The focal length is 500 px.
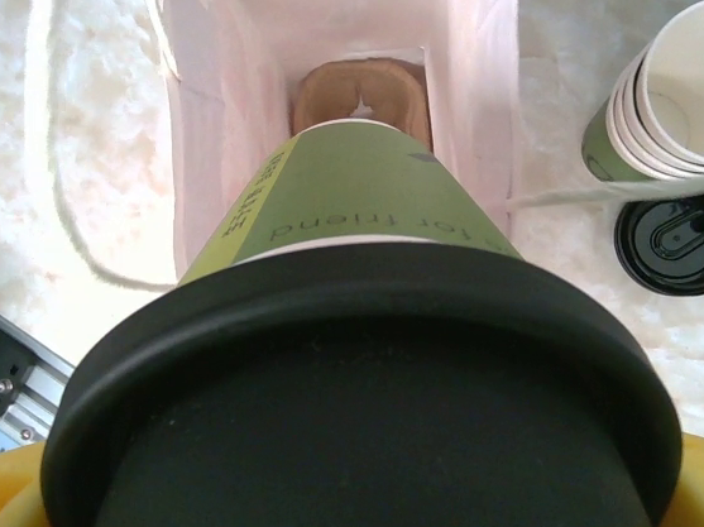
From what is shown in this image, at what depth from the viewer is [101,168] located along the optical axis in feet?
1.521

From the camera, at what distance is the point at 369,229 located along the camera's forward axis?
0.069 metres

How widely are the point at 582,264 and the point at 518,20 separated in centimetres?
21.2

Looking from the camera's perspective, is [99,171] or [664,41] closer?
[664,41]

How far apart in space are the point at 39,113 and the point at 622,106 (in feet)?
1.621

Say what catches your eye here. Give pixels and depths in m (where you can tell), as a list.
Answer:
- takeout coffee [368, 204]: 0.079 m
- smooth plastic lid [354, 454]: 0.053 m
- bag [343, 13]

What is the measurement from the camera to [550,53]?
407mm

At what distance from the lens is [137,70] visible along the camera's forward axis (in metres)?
0.459

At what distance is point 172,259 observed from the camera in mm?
453

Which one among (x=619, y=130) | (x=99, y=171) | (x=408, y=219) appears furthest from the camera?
(x=99, y=171)

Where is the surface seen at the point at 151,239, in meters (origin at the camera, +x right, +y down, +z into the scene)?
(-0.182, -0.022, 0.456)

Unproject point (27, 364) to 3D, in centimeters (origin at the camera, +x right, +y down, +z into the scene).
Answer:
(-29.8, 9.3, 46.2)

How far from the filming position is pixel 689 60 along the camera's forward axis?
0.293m

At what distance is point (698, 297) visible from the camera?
388 millimetres

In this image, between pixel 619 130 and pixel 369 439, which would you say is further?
pixel 619 130

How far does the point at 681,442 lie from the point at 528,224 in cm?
35.8

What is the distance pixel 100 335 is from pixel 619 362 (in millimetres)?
485

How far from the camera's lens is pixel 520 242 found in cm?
41.0
